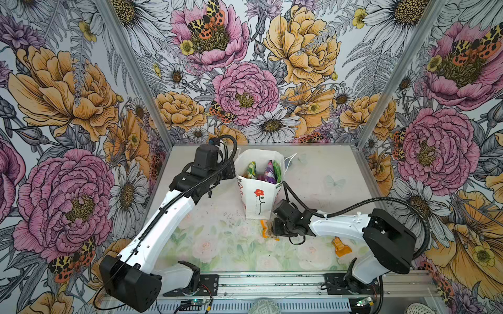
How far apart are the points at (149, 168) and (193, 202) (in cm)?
66.4
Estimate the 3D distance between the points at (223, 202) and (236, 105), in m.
0.511
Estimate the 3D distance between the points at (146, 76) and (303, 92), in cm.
75.4
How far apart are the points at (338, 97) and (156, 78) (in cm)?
90.3
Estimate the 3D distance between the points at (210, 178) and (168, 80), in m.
0.694
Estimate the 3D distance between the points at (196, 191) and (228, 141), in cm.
77.4
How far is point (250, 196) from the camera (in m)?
0.801
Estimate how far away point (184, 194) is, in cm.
48.8
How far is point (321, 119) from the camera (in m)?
1.141
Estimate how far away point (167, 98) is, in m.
1.015
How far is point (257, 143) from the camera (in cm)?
127.9
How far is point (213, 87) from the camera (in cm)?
97.9
